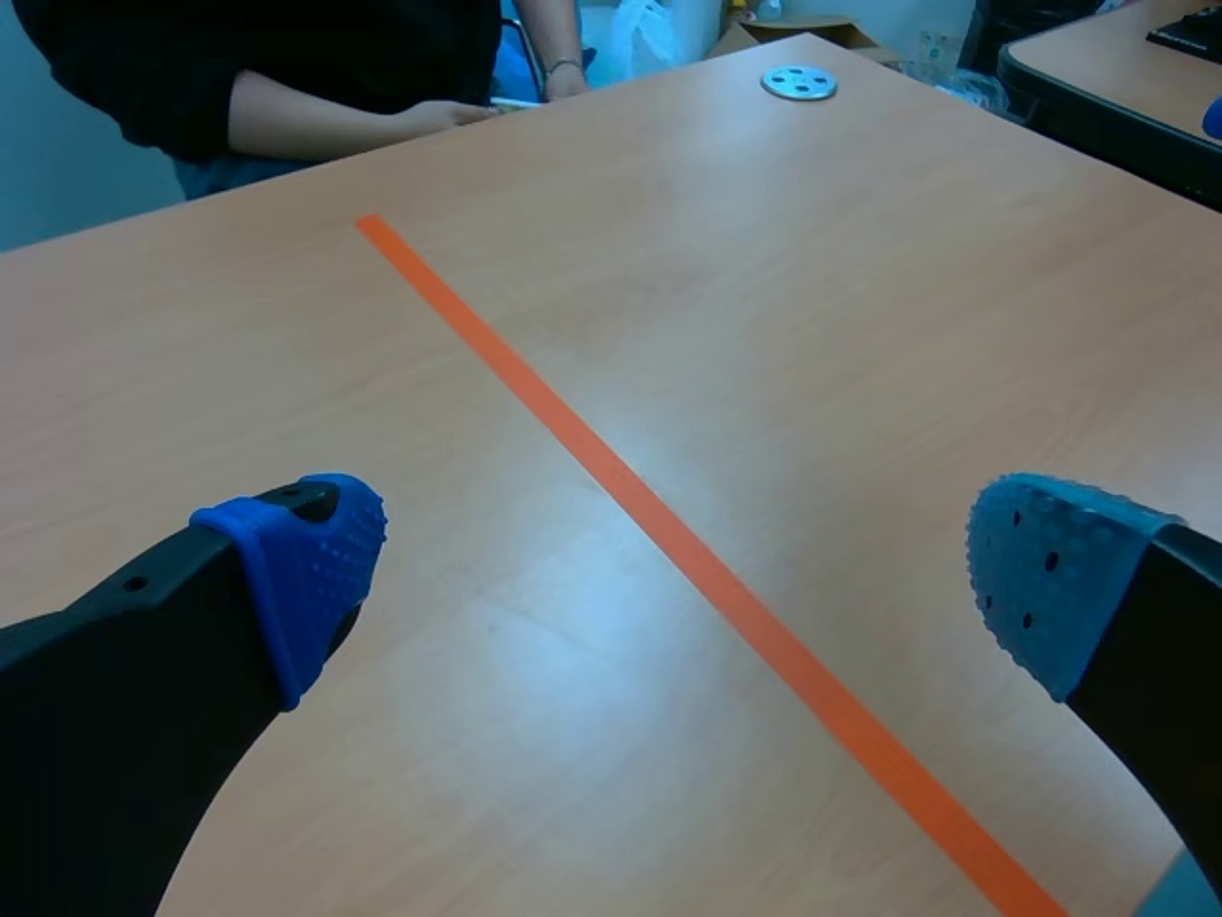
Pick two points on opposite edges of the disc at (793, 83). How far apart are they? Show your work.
Actual size ≈ 8.1 cm
Opposite edges: (760, 83), (837, 83)
Size in the image = 837 - 760 = 77 px
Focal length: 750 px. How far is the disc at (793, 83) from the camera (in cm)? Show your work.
Distance from the camera = focal length × actual size / size in the image = 750 × 8.1 / 77 = 78.9 cm
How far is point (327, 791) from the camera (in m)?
0.295
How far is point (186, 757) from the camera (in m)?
0.077
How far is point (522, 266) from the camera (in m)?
0.531
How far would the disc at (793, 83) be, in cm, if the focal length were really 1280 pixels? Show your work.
Distance from the camera = focal length × actual size / size in the image = 1280 × 8.1 / 77 = 134.6 cm
